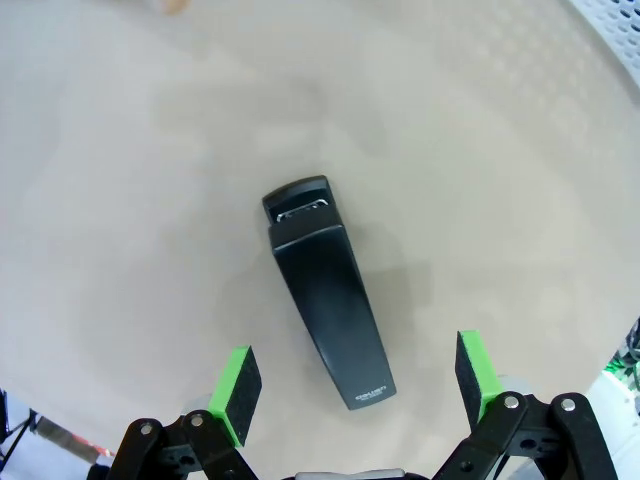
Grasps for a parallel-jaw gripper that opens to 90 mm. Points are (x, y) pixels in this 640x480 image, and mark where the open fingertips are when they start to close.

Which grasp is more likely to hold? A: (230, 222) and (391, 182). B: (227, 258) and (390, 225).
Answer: B

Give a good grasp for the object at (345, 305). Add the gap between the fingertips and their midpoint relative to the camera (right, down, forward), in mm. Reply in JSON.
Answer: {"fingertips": [[288, 326], [384, 290]], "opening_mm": 49, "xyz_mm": [8, 30, 171]}

